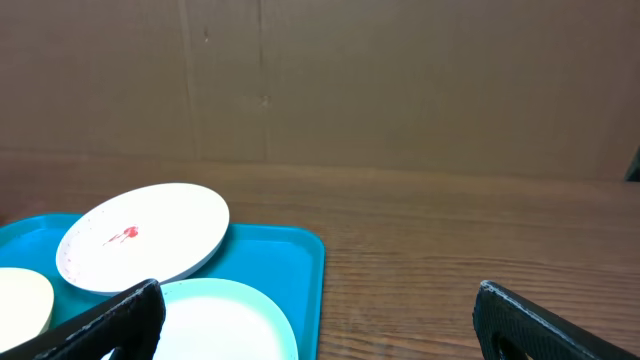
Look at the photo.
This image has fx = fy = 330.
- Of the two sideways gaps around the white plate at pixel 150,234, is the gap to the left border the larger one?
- no
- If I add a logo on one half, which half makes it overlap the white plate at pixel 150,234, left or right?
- left
